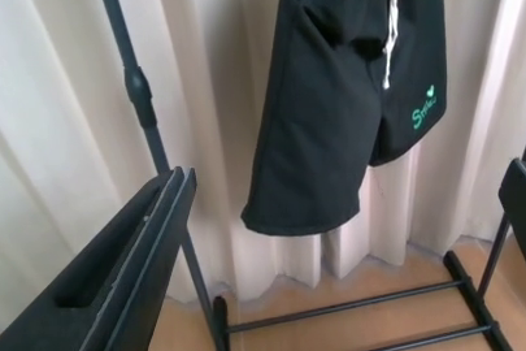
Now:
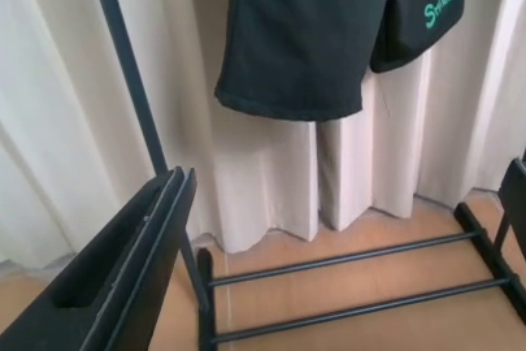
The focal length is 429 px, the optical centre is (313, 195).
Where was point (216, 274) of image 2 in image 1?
[230, 322]
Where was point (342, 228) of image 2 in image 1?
[342, 275]
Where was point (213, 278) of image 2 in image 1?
[228, 326]
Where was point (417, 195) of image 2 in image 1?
[410, 243]
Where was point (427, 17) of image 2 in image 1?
[415, 120]
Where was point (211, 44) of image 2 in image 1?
[229, 140]
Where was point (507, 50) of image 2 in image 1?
[487, 125]
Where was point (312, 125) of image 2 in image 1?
hidden
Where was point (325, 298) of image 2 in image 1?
[328, 344]
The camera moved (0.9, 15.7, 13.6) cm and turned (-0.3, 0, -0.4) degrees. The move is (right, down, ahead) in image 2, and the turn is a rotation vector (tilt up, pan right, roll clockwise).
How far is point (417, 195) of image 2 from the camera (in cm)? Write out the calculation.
Match in image 1: (410, 243)
Lens distortion: small
Corrected for the turn = (410, 243) rotated by (0.3, 0, 0.4) degrees = (410, 241)
Shift in y = 241 − 195 = 46 px
Pixels from centre = 241 − 195 = 46 px
Depth = (focal length × move down − pixels from centre × move ahead) ÷ shift = (429 × 15.7 − 46 × 13.6) ÷ 46 = (6735.3 − 625.6) ÷ 46 = 6109.7 ÷ 46 = 132.8 cm
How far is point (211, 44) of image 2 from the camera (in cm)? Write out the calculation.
Match in image 1: (229, 140)
Lens distortion: small
Corrected for the turn = (229, 140) rotated by (0.3, 0, 0.4) degrees = (229, 137)
Shift in y = 137 − 44 = 93 px
Pixels from centre = 137 − 195 = -58 px
Depth = (focal length × move down − pixels from centre × move ahead) ÷ shift = (429 × 15.7 − (-58) × 13.6) ÷ 93 = (6735.3 − (-788.8)) ÷ 93 = 7524.1 ÷ 93 = 80.9 cm
